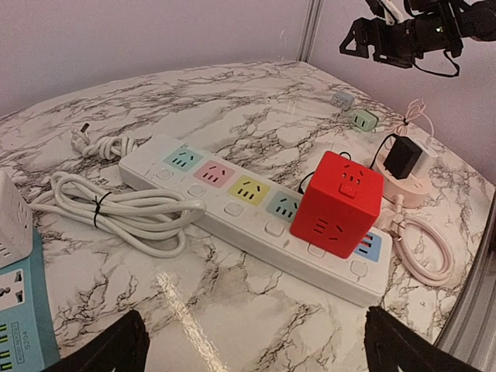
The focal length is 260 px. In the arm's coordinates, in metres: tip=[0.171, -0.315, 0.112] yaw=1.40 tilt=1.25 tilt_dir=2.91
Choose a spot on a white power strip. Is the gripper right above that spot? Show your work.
White power strip: at (250, 209)
Where the gripper would land: (233, 366)
Gap right in the image ≈ 0.009 m
Gap up in the image ≈ 0.135 m
Image right, in the arm's axes = (cos(yaw), sin(yaw)) = (cos(1.40), sin(1.40)) = (0.170, 0.985)
Image up, in the arm's axes = (-sin(yaw), cos(yaw)) = (-0.985, 0.170)
Move = gap right × image right + gap up × image up = 0.009 × (0.170, 0.985) + 0.135 × (-0.985, 0.170) = (-0.131, 0.032) m
Target = tip + move = (0.171, -0.315) + (-0.131, 0.032) = (0.040, -0.283) m
Distance to move = √((-0.131)² + 0.032²) = 0.135 m
Lined up (within 0.02 m)? 0.135 ≥ 0.02, so no
